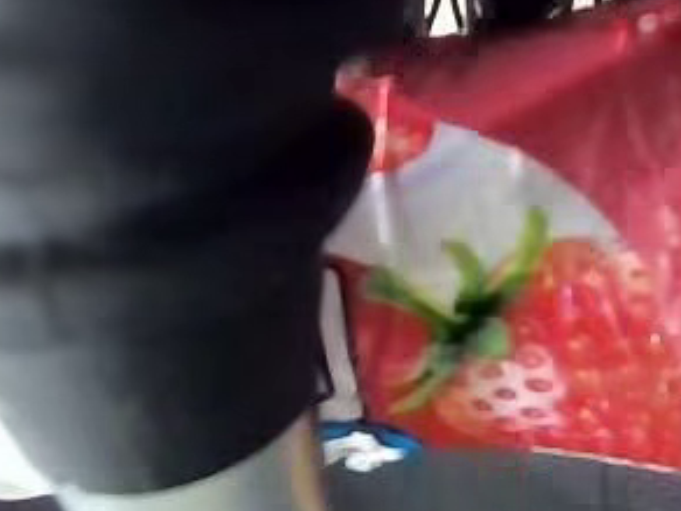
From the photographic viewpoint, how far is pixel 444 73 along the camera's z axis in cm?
8.7

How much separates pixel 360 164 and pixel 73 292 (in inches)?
1.15

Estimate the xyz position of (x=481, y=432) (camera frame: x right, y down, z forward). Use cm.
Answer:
(1.9, 2.4, 9.2)

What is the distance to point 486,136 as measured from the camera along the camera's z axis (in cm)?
8.4

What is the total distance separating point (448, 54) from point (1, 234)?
5.5 cm

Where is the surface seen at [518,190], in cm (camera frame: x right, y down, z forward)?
(2.1, -0.8, 8.2)

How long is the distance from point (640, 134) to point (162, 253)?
5.3 cm

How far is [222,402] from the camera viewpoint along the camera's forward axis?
0.238ft

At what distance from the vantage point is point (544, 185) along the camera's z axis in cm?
8.2

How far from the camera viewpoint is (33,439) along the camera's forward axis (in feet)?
0.245

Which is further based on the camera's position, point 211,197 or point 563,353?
point 563,353

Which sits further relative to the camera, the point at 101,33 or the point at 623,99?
the point at 623,99

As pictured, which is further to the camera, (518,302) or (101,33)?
(518,302)

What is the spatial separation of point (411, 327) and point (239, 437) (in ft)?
0.086

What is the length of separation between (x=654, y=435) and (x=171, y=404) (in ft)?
0.194

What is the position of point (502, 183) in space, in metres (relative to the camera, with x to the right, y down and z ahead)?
(0.019, -0.009, 0.083)

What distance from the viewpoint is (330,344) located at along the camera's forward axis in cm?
9.1

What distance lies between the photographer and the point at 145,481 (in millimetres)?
76

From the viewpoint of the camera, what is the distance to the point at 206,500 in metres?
0.078

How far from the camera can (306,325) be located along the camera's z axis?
0.075m
